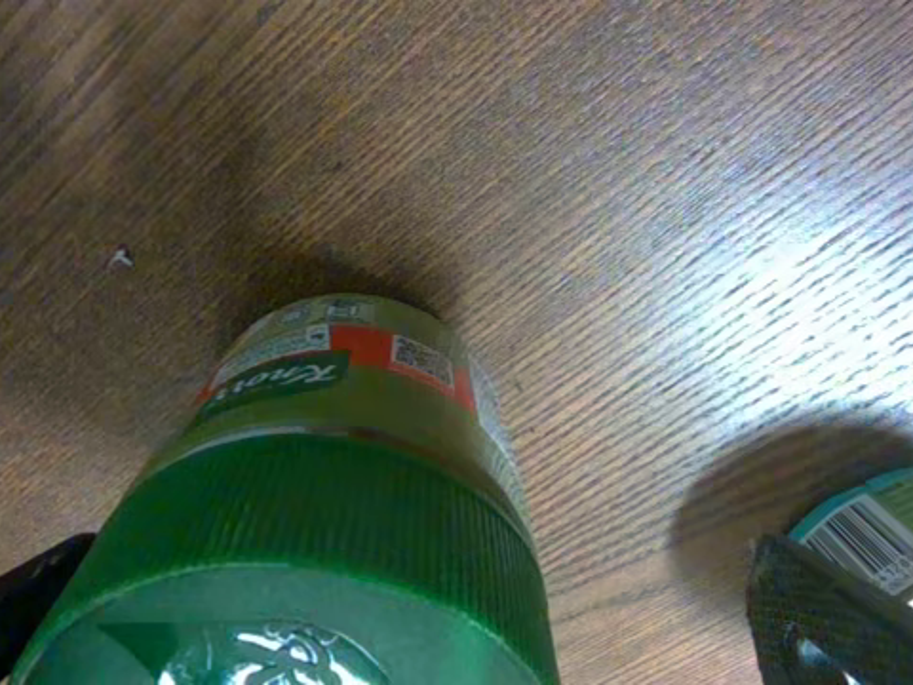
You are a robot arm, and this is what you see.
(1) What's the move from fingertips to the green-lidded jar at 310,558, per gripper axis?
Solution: left by 1.2 cm, then up by 2.6 cm, then back by 2.5 cm
